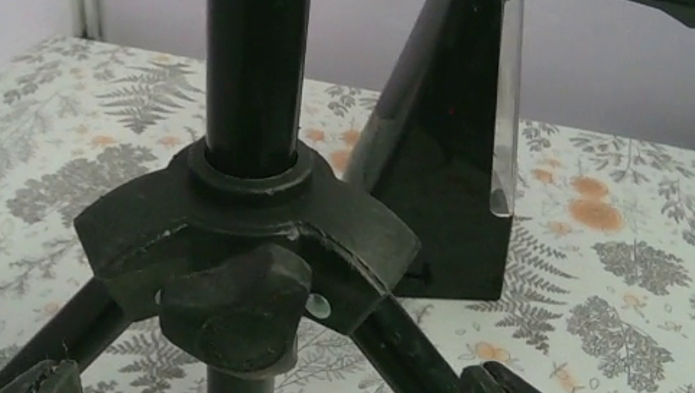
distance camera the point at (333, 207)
12.5 centimeters
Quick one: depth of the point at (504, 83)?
35.6 centimeters
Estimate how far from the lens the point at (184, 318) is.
10.5 centimeters
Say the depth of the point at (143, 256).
11.4 centimeters
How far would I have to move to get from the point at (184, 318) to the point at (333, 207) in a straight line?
3.7 centimeters
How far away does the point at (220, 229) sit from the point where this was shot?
11.4 centimeters
